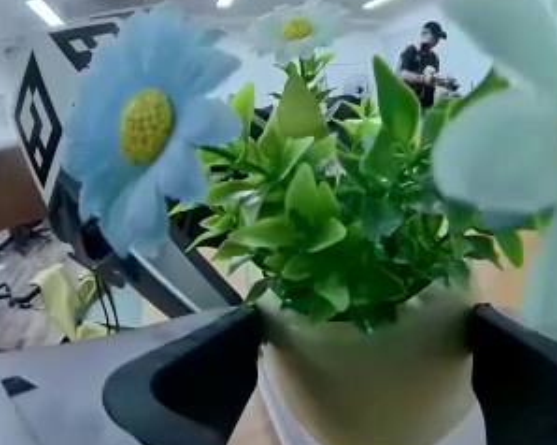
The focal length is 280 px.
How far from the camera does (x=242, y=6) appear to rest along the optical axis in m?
4.732

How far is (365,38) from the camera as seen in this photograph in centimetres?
534.4

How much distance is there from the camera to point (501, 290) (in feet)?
1.087

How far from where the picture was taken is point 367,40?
5351 millimetres
